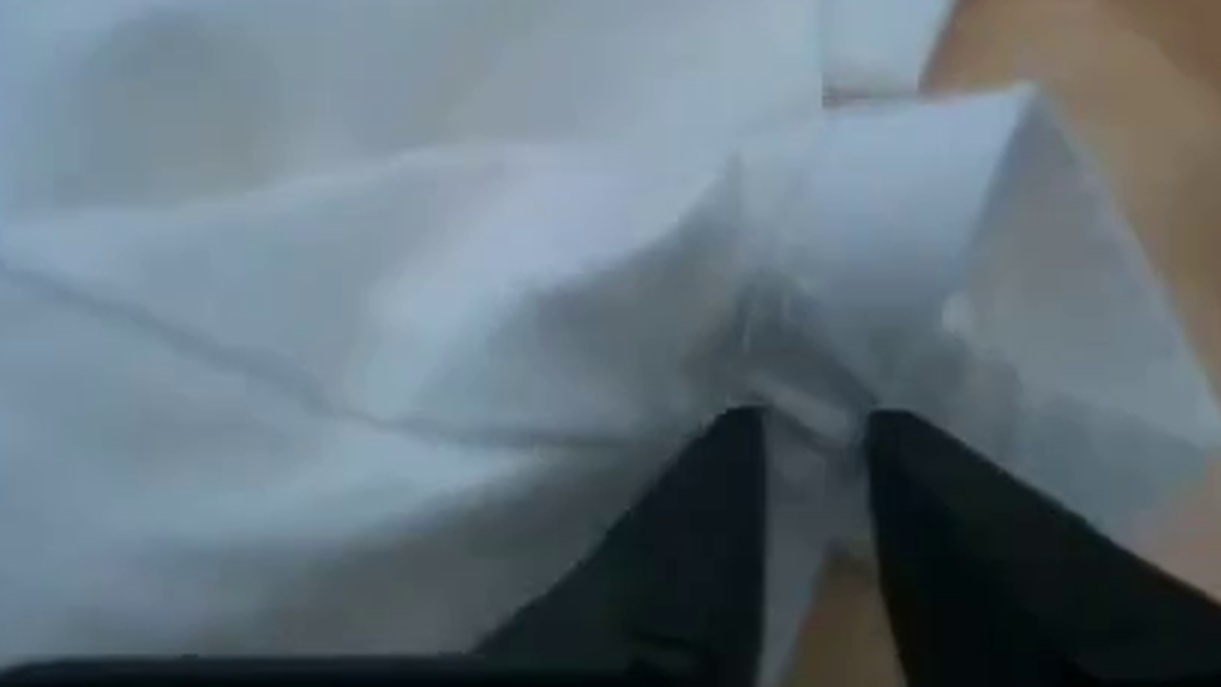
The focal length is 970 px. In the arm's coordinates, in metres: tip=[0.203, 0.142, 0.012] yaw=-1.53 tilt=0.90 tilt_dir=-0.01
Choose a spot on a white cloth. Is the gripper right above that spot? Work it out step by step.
White cloth: at (802, 355)
Where the gripper would land: (819, 470)
Error right in the image ~ -0.003 m
Error up in the image ~ 0.011 m
Image right, in the arm's axes = (cos(yaw), sin(yaw)) = (cos(-1.53), sin(-1.53)) = (0.041, -0.999)
Image up, in the arm's axes = (-sin(yaw), cos(yaw)) = (0.999, 0.041)
Move = error right * image right + error up * image up = -0.003 * (0.041, -0.999) + 0.011 * (0.999, 0.041) = (0.011, 0.003) m
Target = tip + move = (0.203, 0.142) + (0.011, 0.003) = (0.214, 0.145) m
Length of the move = sqrt(0.011**2 + 0.003**2) = 0.011 m
Lined up (within 0.02 m)? 0.011 < 0.02, so yes
